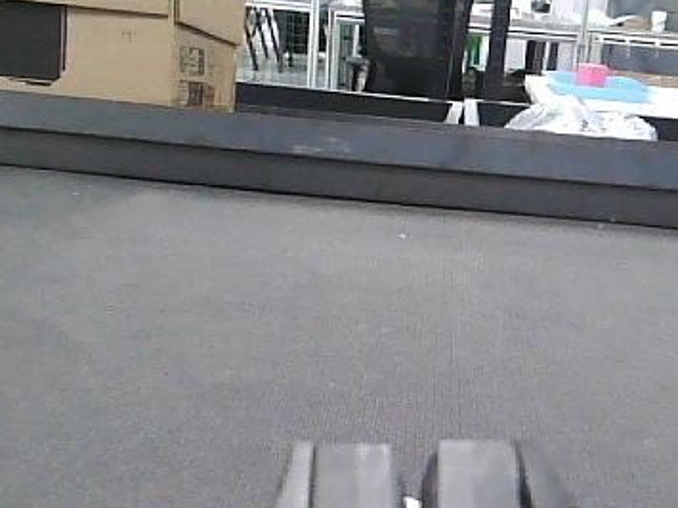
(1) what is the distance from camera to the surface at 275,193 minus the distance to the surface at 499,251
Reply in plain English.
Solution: Taking the surface at 499,251 as the reference, the surface at 275,193 is farther away by 14.6 centimetres.
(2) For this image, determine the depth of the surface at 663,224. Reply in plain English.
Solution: In this image, the depth of the surface at 663,224 is roughly 91.0 centimetres.
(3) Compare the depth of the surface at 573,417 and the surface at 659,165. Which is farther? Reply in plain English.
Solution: Of the surface at 573,417 and the surface at 659,165, the more distant from the viewpoint is the surface at 659,165.
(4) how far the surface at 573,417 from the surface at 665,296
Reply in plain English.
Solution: Taking depth into account, the surface at 573,417 and the surface at 665,296 are 23.4 centimetres apart.
